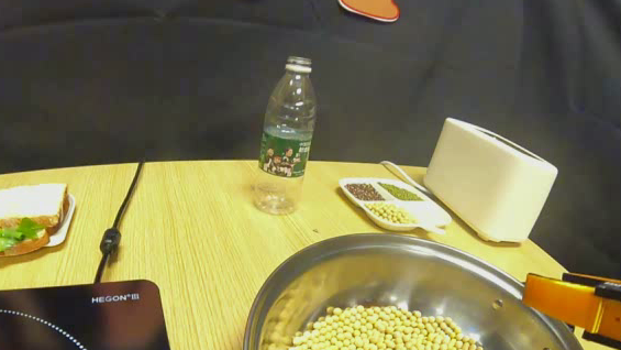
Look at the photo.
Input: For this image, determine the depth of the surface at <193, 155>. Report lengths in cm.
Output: 61.7 centimeters
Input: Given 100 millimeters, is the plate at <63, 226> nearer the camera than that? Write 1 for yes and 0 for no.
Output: 0
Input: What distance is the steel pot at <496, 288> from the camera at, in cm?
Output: 26.7 centimeters
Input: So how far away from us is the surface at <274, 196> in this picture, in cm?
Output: 39.8 centimeters
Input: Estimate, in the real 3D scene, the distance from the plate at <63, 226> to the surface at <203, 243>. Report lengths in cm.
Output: 15.0 centimeters
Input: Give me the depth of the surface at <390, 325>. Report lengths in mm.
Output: 256 millimeters
